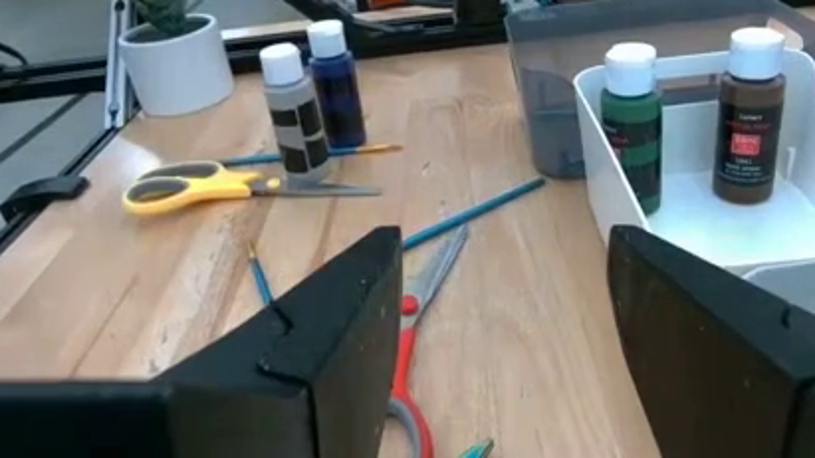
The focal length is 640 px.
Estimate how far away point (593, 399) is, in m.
0.273
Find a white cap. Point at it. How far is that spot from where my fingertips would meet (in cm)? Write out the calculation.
Where the fingertips would meet: at (497, 247), depth ≈ 10.9 cm
White cap: at (629, 58), depth ≈ 34.8 cm
Forward = object depth - fingertip depth = 34.8 - 10.9 = 23.9 cm
Right of the fingertips ≈ 9.5 cm
Down from the fingertips ≈ -6.2 cm
Straight-line distance = sqrt(forward^2 + right^2 + down^2) = sqrt(23.9^2 + 9.5^2 + (-6.2)^2) = 26.5 cm
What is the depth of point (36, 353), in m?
0.339
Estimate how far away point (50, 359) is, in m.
0.335
